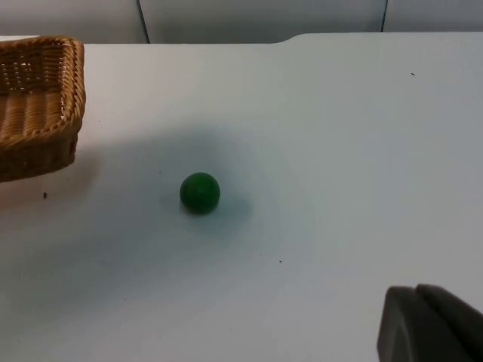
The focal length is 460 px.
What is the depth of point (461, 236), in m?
0.471
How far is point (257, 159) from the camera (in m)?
0.564
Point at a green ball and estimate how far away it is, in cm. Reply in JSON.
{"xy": [200, 188], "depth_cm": 48.7}
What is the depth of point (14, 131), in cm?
52.9
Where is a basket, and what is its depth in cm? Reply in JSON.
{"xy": [42, 92], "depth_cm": 56.7}
